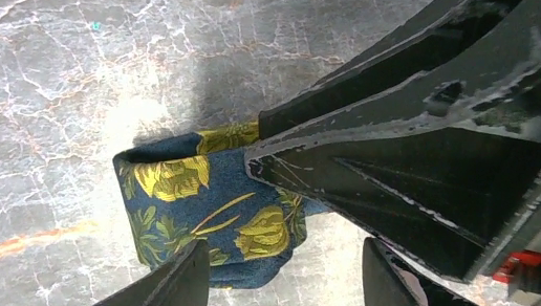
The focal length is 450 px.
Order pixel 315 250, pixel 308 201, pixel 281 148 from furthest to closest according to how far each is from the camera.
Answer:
pixel 315 250 → pixel 308 201 → pixel 281 148

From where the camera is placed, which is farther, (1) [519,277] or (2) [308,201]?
(2) [308,201]

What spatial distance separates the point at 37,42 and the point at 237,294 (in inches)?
5.30

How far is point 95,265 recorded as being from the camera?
201mm

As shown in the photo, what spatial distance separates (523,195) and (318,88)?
2.74 inches

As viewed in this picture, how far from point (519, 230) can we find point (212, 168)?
0.311 feet

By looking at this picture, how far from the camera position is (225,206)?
0.509 feet

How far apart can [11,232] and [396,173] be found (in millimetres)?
165

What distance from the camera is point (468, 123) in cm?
9.0

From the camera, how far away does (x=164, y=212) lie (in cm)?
15.6

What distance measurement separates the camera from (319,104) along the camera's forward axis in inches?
5.70

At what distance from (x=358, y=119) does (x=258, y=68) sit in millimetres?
84

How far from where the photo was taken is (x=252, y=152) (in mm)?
148

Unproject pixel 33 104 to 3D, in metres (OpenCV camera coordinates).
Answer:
(-0.094, -0.019, 0.186)

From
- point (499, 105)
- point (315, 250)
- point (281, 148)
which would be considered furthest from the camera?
point (315, 250)

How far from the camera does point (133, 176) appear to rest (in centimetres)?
15.9

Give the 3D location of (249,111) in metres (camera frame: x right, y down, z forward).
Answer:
(-0.009, -0.017, 0.193)

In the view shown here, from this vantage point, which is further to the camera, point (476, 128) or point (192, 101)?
point (192, 101)

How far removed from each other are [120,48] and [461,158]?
0.445ft

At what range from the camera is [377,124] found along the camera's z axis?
0.11 meters

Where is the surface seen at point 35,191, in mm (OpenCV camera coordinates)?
(-98, 16, 193)

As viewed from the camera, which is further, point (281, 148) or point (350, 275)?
point (350, 275)

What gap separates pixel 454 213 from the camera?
0.12 metres
